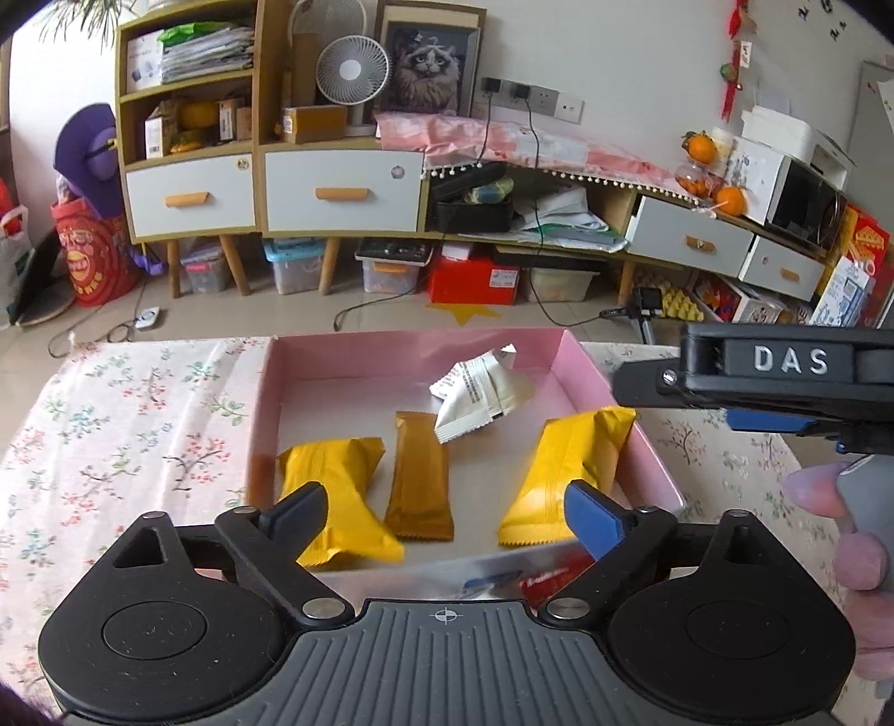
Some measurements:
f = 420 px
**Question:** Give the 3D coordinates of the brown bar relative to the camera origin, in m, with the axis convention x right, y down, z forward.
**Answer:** -0.017, 0.056, 0.260

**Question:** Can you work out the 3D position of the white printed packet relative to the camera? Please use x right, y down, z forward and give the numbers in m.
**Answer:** 0.022, 0.005, 0.282

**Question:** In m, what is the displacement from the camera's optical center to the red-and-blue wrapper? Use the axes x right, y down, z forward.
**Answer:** 0.052, 0.099, 0.191

